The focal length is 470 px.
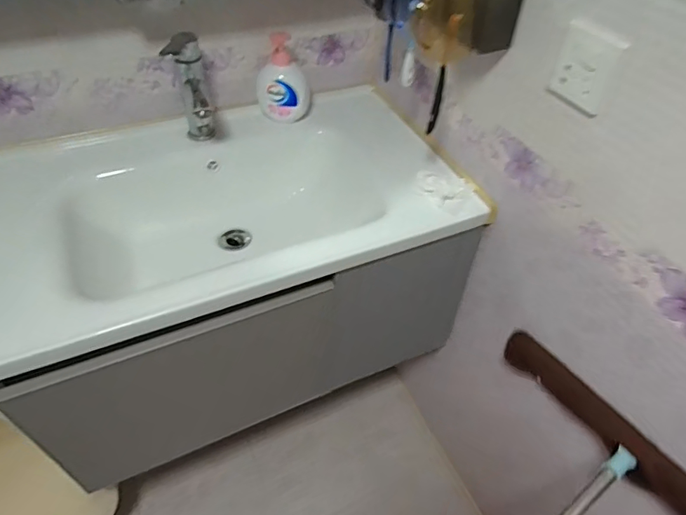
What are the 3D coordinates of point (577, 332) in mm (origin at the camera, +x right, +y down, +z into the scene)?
(363, 116, 721)

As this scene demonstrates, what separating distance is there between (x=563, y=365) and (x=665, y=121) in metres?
0.414

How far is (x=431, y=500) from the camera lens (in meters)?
1.221

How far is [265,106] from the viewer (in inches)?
36.15

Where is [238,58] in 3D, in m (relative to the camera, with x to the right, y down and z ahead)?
(-0.201, -0.383, 0.901)

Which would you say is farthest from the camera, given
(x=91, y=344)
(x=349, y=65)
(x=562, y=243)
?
(x=349, y=65)

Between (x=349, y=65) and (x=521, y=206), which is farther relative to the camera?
(x=349, y=65)

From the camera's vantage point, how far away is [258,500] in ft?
4.051

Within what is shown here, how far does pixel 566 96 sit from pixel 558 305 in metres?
0.325

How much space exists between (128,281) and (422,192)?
0.537 metres

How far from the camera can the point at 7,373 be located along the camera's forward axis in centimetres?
57.9

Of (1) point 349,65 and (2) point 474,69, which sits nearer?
(2) point 474,69

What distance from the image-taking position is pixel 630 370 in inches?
25.20

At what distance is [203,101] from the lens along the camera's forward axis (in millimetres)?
777

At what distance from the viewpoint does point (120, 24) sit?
767 mm

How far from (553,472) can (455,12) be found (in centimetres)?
82.5

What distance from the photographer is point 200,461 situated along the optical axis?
4.083 feet

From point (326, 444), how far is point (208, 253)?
0.731m

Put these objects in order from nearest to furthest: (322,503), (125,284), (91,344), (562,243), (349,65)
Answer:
(91,344), (562,243), (125,284), (349,65), (322,503)

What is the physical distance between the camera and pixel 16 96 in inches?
30.46

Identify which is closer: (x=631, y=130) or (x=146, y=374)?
(x=631, y=130)

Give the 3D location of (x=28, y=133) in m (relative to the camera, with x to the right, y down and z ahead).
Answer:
(-0.542, -0.215, 0.822)

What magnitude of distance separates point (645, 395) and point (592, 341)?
9.8 centimetres
